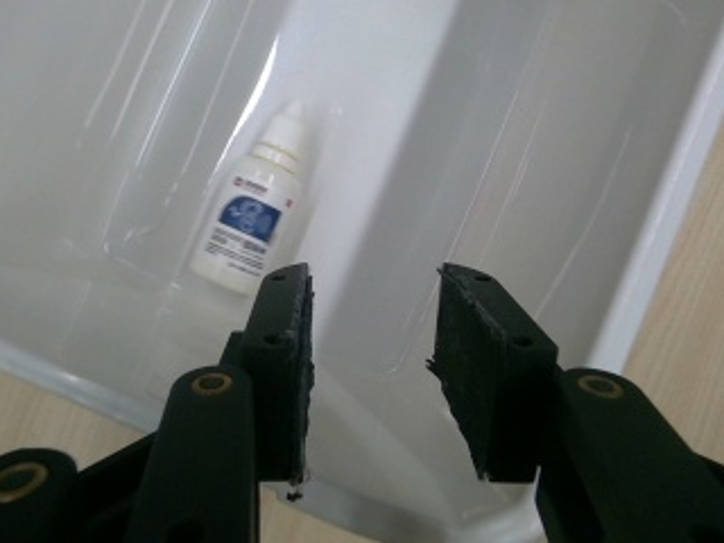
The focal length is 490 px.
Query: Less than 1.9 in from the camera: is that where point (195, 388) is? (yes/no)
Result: No.
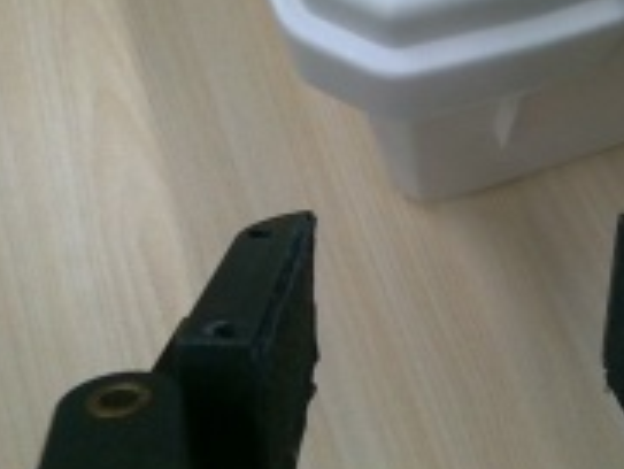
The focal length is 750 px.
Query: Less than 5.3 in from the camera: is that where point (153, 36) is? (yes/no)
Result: No.
